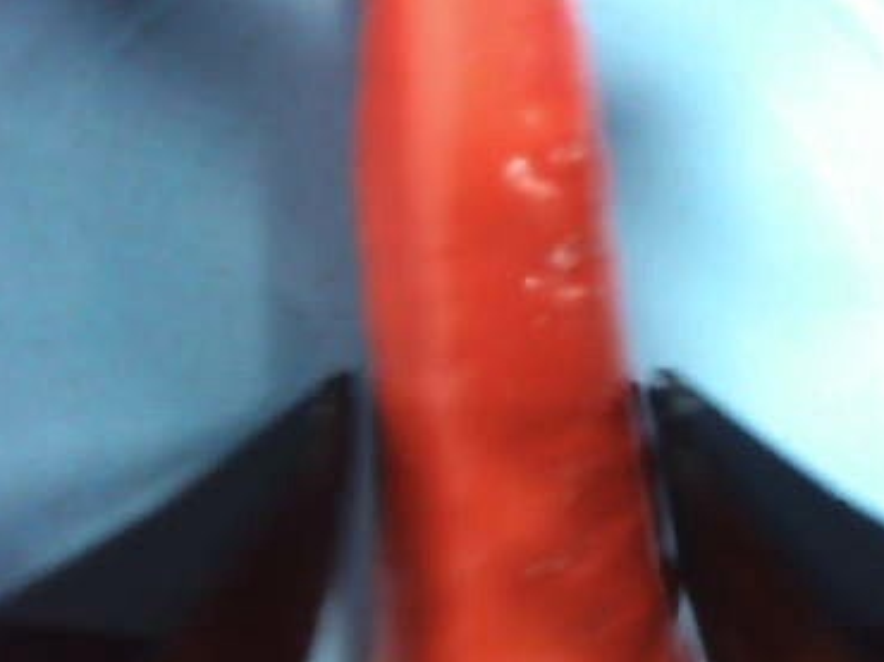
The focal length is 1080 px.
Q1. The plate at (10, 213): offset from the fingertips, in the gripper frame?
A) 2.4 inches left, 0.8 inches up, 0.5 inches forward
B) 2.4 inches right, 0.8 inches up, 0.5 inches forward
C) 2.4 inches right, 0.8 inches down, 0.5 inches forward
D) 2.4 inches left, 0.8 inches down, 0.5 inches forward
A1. A

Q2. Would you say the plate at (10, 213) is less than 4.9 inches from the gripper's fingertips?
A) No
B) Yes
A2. B

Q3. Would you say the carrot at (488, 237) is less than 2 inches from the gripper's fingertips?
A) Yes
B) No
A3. A

